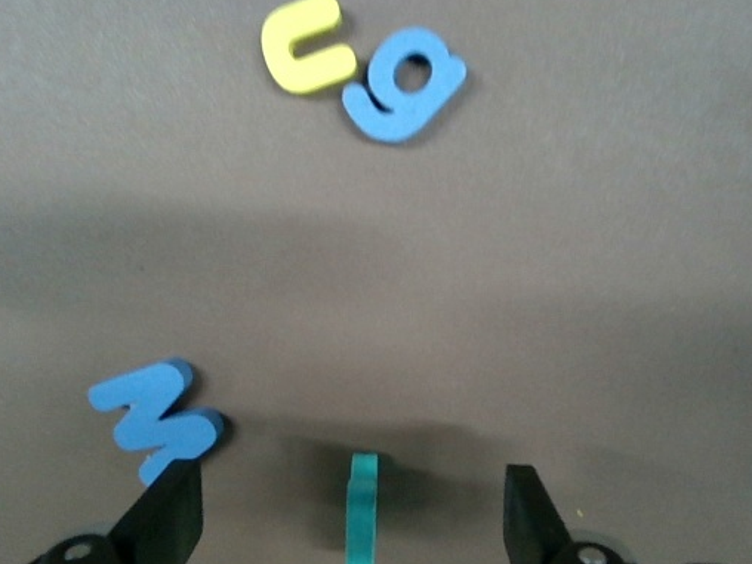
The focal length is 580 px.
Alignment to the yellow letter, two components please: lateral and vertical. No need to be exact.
Left 0 inches / up 5 inches

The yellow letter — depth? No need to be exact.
6 inches

